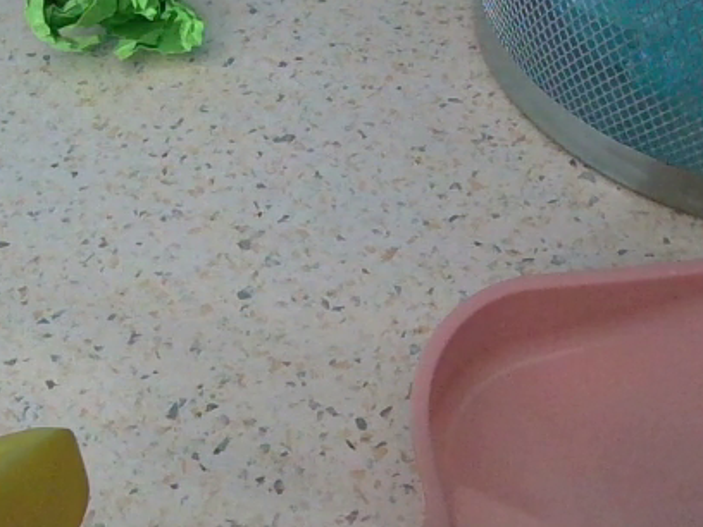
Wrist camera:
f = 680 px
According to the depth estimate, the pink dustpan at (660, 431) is 0.167 m from the camera.
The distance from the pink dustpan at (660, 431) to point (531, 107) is 0.111 m.
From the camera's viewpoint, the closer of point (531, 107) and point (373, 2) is point (531, 107).
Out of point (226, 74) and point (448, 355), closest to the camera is point (448, 355).
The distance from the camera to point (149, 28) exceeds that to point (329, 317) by 0.054 m.
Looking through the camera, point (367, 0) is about 0.269 m away.
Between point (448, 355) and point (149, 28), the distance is 0.167 m.
